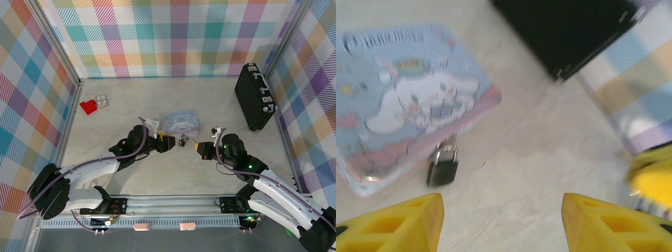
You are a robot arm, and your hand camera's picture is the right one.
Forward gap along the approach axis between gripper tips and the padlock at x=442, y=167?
Approximately 11.2 centimeters
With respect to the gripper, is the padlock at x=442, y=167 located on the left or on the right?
Left
